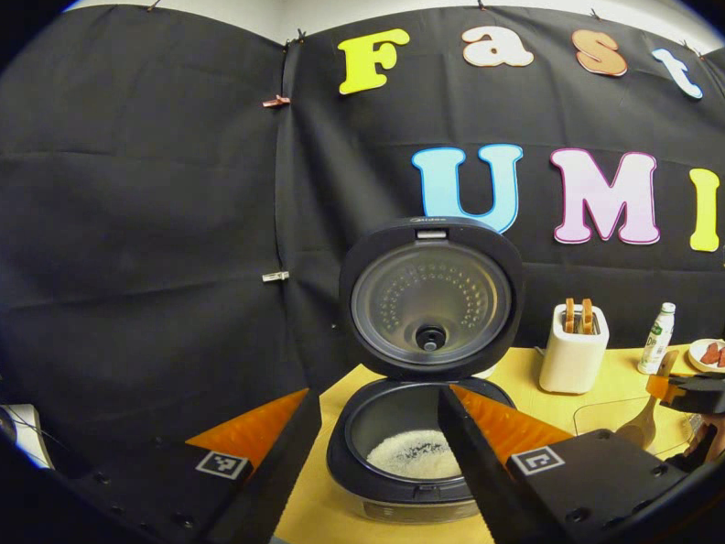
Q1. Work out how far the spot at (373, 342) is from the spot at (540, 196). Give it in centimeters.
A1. About 65.3 cm.

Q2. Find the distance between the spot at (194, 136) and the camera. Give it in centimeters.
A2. Depth: 67.1 cm.

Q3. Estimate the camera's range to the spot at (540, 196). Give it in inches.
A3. About 26.8 in from the camera.

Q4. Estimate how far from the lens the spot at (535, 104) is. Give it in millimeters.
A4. I'd estimate 612 mm.

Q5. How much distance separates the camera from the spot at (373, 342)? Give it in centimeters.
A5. 40.2 cm, roughly.

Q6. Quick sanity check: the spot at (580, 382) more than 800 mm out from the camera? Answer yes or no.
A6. No.

